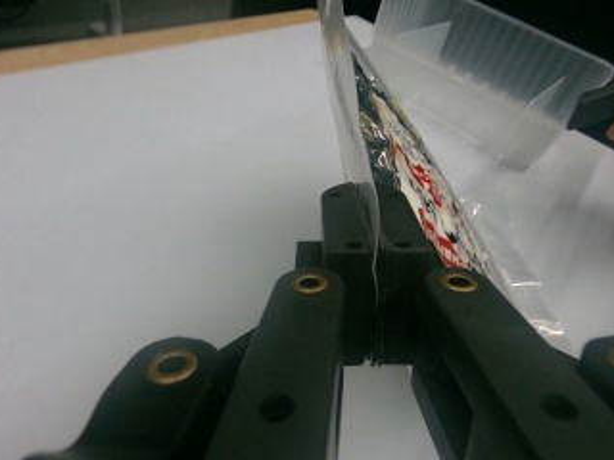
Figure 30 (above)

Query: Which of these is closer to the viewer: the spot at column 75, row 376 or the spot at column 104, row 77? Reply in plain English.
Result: Of the spot at column 75, row 376 and the spot at column 104, row 77, the lower depth value goes to the spot at column 75, row 376.
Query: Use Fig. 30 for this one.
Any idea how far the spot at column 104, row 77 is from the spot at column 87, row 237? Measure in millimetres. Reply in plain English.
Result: The vector from the spot at column 104, row 77 to the spot at column 87, row 237 has a length of 188 millimetres.
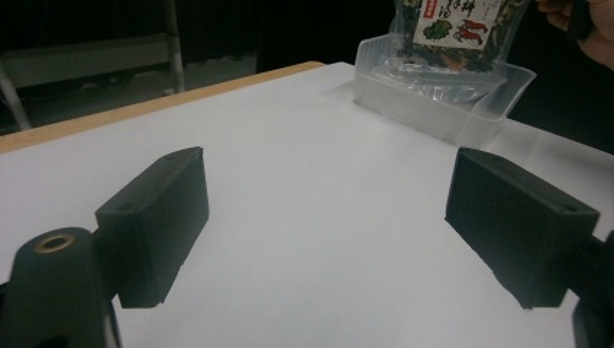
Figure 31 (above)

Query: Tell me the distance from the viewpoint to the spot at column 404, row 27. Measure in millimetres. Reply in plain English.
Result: The spot at column 404, row 27 appears at a camera distance of 450 millimetres.
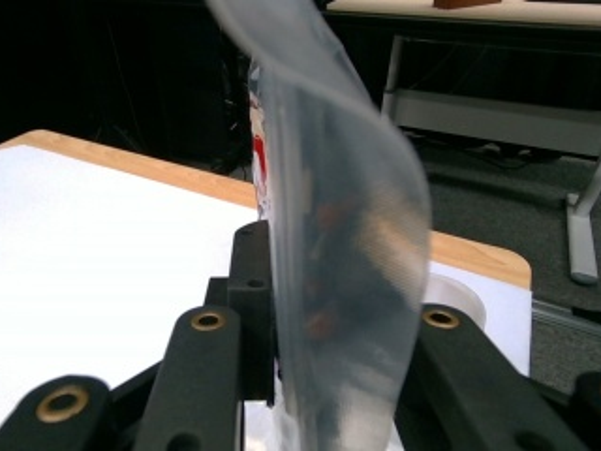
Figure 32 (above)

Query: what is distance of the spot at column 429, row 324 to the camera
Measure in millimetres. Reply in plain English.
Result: The spot at column 429, row 324 sits 75 millimetres from the camera.
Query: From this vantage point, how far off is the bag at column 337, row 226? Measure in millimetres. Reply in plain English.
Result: The photo places the bag at column 337, row 226 at a depth of 63 millimetres.
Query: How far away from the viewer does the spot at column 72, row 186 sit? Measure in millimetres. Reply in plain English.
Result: Along the camera's viewing axis, the spot at column 72, row 186 is 506 millimetres out.
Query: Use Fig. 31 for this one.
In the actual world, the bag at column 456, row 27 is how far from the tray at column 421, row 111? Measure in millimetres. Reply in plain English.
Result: distance from the bag at column 456, row 27 to the tray at column 421, row 111 is roughly 118 millimetres
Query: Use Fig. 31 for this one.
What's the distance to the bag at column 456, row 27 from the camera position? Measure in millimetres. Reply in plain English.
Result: The distance between the lens and the bag at column 456, row 27 is 427 millimetres.
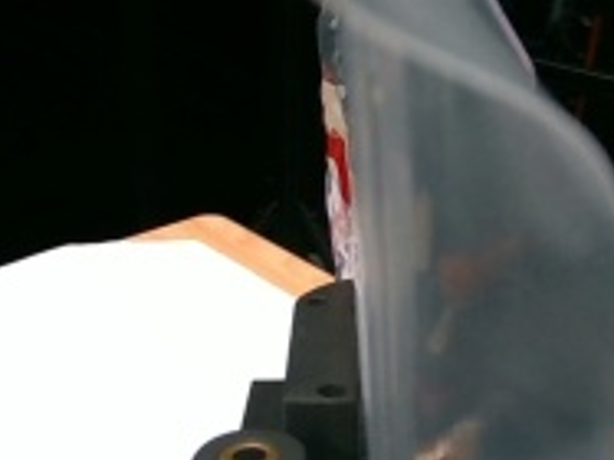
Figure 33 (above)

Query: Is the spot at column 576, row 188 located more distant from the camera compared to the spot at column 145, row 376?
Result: no
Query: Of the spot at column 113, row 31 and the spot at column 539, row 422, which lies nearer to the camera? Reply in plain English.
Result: Looking at the spot at column 113, row 31 and the spot at column 539, row 422, the camera sits closer to the spot at column 539, row 422.
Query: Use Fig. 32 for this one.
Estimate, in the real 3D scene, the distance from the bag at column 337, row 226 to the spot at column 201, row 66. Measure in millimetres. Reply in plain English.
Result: Taking depth into account, the bag at column 337, row 226 and the spot at column 201, row 66 are 1682 millimetres apart.
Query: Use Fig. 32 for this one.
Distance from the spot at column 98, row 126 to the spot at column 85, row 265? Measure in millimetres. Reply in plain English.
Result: distance from the spot at column 85, row 265 to the spot at column 98, row 126 is roughly 1342 millimetres
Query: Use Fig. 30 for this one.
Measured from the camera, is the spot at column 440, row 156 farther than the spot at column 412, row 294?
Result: yes
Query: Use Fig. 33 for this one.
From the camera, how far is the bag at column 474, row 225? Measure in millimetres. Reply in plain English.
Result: The estimated depth of the bag at column 474, row 225 from the camera is 58 millimetres.
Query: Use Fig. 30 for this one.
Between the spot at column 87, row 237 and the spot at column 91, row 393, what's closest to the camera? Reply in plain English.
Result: Comparing the spot at column 87, row 237 with the spot at column 91, row 393, the nearer to the camera is the spot at column 91, row 393.
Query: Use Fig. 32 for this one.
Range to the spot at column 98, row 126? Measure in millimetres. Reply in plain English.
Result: The distance between the lens and the spot at column 98, row 126 is 1527 millimetres.
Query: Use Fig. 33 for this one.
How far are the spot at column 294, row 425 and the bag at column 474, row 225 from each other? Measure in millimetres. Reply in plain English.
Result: Measured in 3D, the distance from the spot at column 294, row 425 to the bag at column 474, row 225 is 33 millimetres.
